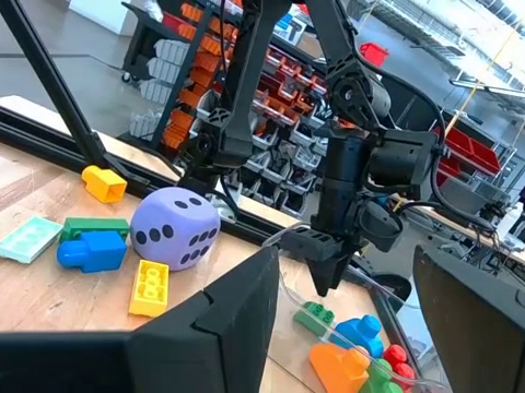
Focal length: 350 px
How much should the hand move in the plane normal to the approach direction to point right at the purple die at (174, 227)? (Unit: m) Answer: left by 0.172 m, down by 0.121 m
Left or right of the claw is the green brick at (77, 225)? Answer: left
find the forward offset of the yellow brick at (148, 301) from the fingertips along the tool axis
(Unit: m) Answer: 0.196 m
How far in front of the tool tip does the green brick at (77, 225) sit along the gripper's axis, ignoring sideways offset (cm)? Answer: 24.8 cm
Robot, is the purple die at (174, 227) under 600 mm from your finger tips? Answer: yes
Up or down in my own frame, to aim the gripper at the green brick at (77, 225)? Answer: down
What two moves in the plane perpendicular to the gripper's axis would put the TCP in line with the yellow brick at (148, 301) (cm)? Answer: left by 17.5 cm, down by 16.5 cm
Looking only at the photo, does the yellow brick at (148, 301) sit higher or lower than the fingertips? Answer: lower
